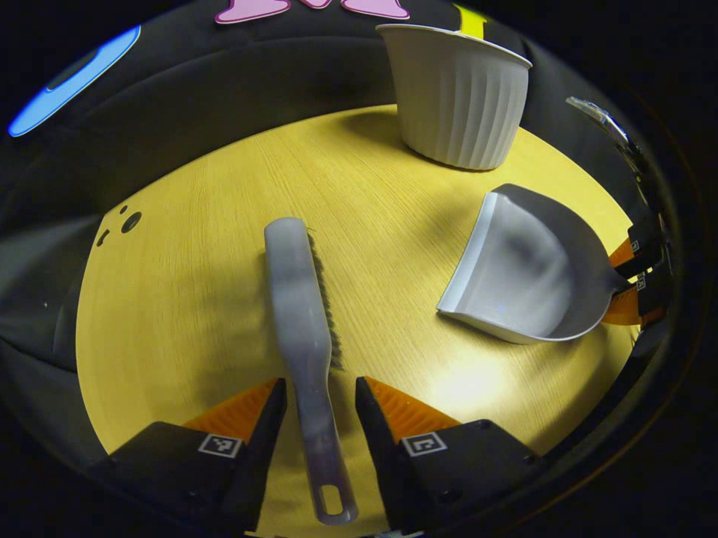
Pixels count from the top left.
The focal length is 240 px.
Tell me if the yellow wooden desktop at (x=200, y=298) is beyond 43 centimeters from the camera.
No.
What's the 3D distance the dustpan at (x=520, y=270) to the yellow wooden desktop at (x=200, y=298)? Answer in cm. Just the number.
30.4
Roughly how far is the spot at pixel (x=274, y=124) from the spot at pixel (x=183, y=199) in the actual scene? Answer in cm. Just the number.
23.4
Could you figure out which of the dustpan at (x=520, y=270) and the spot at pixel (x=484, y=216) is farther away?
spot at pixel (x=484, y=216)
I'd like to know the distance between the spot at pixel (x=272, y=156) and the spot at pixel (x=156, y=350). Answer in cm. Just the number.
32.1
